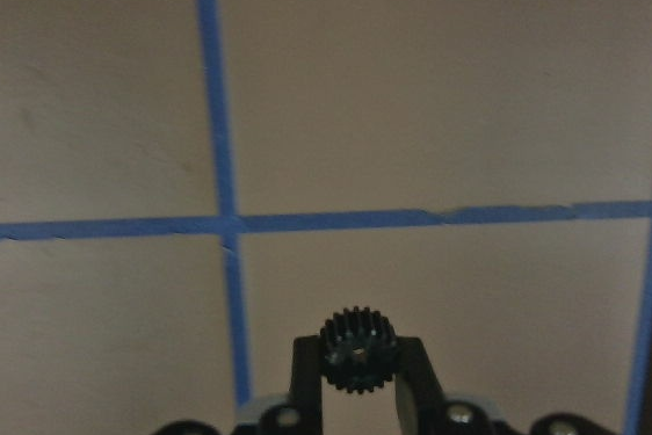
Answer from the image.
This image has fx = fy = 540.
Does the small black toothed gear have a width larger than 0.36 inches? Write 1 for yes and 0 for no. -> 1
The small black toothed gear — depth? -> 6.0 inches
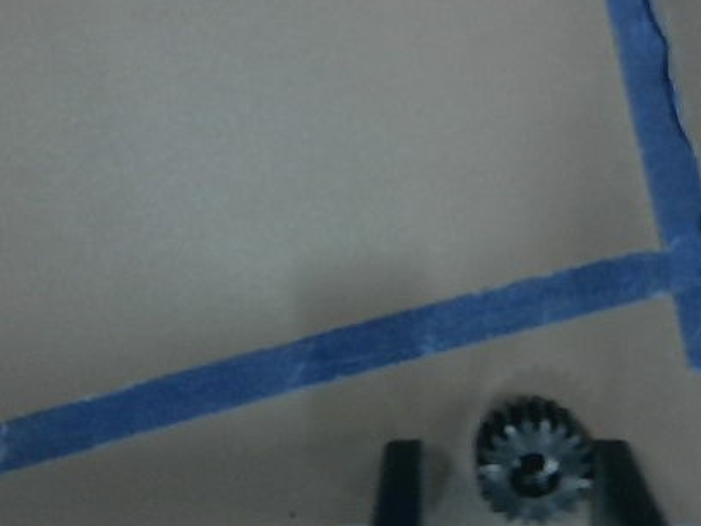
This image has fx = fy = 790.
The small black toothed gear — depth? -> 6.0 inches
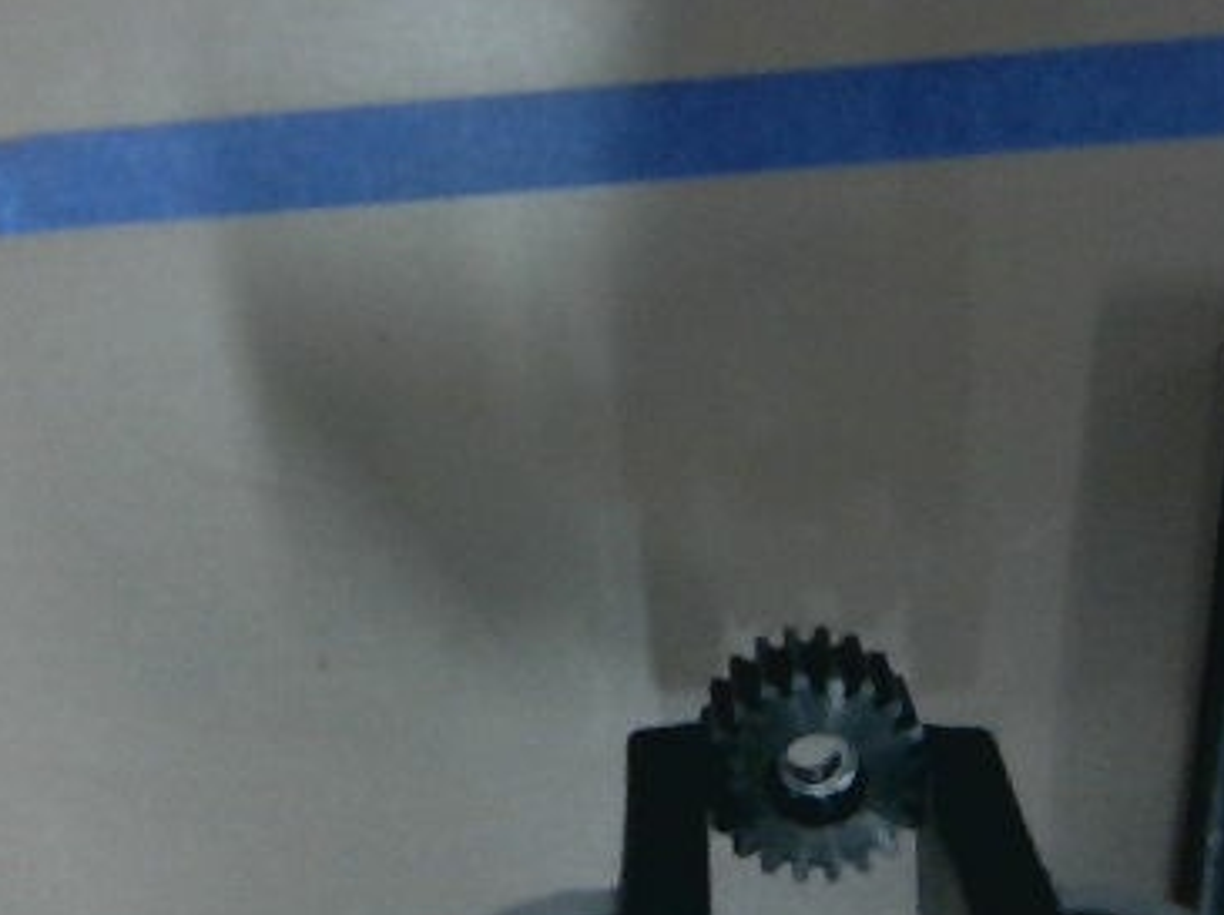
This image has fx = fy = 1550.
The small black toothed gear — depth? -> 6.0 inches
